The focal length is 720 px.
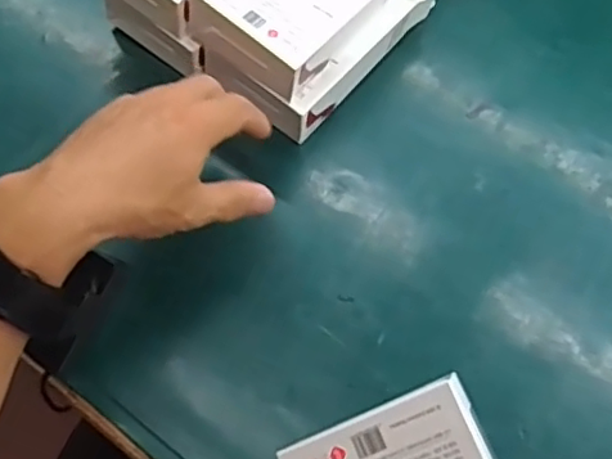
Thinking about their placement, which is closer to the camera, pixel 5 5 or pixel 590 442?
pixel 590 442

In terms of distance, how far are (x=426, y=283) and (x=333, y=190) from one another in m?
0.093

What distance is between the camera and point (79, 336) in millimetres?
407

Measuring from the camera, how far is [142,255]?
45.7 cm

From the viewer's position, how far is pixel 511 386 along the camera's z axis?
452 millimetres

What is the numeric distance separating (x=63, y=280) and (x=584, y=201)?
35.8 centimetres

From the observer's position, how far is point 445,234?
1.638 ft

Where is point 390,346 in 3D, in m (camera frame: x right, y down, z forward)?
(0.054, 0.074, 0.461)

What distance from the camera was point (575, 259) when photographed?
49.6 centimetres

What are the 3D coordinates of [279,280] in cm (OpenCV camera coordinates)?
(-1.7, 3.3, 47.8)

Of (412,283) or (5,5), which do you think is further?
(5,5)

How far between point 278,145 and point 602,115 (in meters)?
0.254

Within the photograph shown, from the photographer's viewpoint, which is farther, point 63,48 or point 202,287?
point 63,48

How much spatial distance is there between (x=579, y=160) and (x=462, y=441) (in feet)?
0.904

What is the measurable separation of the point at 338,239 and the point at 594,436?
0.657 ft

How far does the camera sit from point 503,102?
0.556 metres

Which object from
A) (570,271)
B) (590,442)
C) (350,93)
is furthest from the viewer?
(350,93)

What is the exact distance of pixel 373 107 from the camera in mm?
547

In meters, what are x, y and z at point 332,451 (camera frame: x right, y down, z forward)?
(0.013, 0.109, 0.360)

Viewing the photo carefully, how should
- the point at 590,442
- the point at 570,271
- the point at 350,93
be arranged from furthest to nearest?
the point at 350,93, the point at 570,271, the point at 590,442

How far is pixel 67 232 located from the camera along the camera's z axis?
35.7 cm

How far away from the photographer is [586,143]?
53.9 cm

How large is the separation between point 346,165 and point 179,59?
15.1 centimetres
